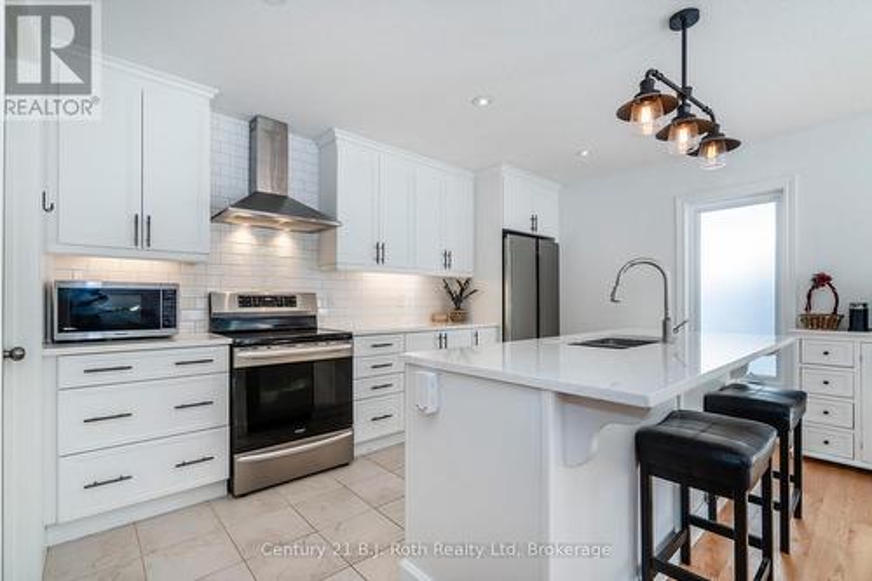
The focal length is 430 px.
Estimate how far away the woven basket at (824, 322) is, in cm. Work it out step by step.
Edges: (799, 320), (842, 321)
True size ~ 30.5 cm
Size in the image = sqrt((842 - 799)**2 + (321 - 320)**2) = 43 px
Depth = focal length * true size / size in the image = 430 * 30.5 / 43 = 305.0 cm
